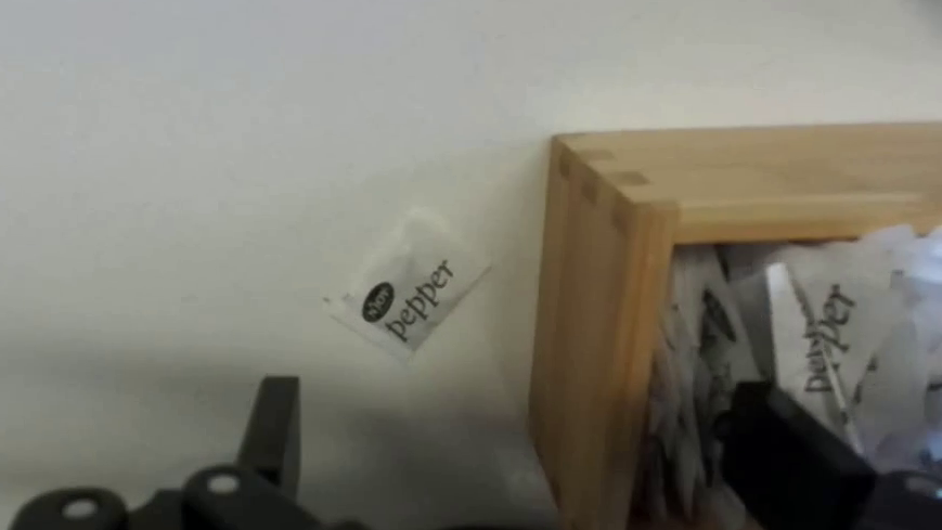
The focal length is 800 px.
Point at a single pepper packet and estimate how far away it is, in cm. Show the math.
Pixel: (408, 295)
Edges: (363, 334), (455, 233)
Span in pixels = sqrt((455 - 363)^2 + (334 - 233)^2) = 137 px
Real span: about 3.8 cm
Depth = focal length * real span / span in pixels = 800 * 3.8 / 137 = 22.2 cm
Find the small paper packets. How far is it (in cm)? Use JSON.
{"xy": [821, 334], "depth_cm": 14.1}
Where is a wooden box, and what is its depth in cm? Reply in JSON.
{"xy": [594, 344], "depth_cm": 16.8}
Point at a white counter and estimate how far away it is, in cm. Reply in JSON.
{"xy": [94, 95], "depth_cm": 19.0}
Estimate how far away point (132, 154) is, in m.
0.196
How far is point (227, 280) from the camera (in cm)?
21.2
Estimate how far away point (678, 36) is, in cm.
18.8
